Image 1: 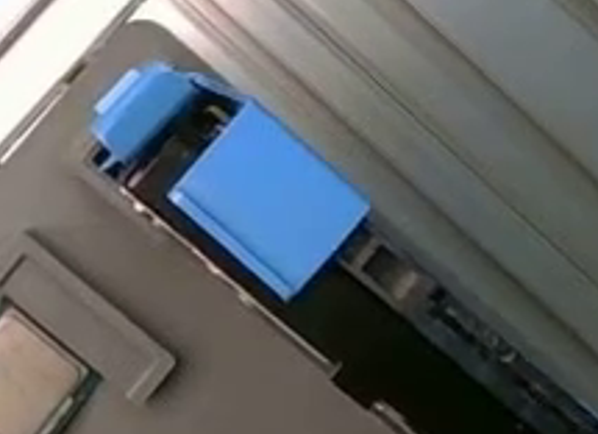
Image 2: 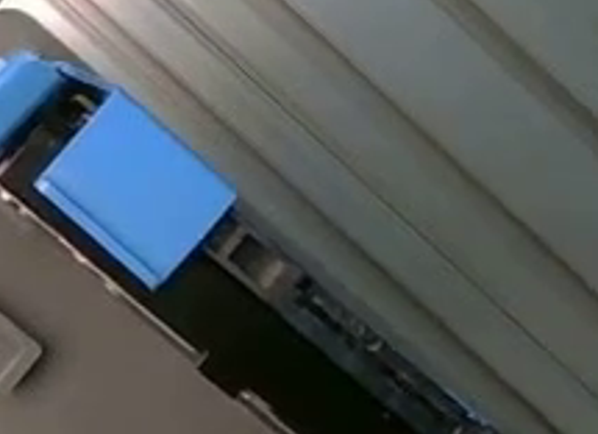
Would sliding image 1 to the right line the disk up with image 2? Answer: no
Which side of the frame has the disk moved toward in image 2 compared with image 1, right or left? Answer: left
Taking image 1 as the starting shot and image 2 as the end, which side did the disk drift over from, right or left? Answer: right
